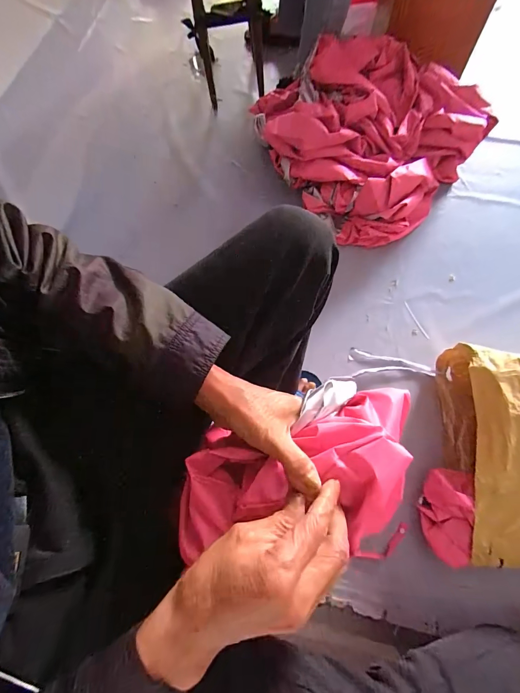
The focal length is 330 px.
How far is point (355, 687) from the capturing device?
0.399 metres

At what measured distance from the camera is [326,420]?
326 mm

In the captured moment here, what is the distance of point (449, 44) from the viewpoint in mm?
1121

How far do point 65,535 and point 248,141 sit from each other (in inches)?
46.34

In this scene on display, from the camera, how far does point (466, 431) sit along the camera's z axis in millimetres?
753

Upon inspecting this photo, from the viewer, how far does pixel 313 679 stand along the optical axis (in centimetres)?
39.2

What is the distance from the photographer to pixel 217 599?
228mm

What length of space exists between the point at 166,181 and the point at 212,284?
3.482 feet

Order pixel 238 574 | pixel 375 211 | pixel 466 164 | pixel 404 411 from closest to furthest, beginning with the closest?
pixel 238 574 < pixel 404 411 < pixel 375 211 < pixel 466 164

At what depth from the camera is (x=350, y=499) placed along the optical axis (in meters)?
0.306

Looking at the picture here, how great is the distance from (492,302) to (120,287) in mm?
924

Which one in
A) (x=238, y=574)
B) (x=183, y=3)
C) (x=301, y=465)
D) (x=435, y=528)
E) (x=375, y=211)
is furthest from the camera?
(x=183, y=3)

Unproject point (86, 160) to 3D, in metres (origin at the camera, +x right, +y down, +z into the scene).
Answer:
(-0.651, -0.698, 1.240)

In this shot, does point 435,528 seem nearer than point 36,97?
Yes

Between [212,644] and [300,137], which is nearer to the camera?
[212,644]

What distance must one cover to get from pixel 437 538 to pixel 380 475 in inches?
20.78

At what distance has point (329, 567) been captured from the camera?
243 mm

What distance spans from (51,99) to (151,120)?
1.377ft

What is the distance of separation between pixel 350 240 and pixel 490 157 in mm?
554

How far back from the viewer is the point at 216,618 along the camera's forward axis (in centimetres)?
22.7

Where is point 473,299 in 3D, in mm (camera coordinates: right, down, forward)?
(570, -127, 884)

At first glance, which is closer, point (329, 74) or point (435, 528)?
point (435, 528)

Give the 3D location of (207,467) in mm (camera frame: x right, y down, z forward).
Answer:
(-55, 128, 349)
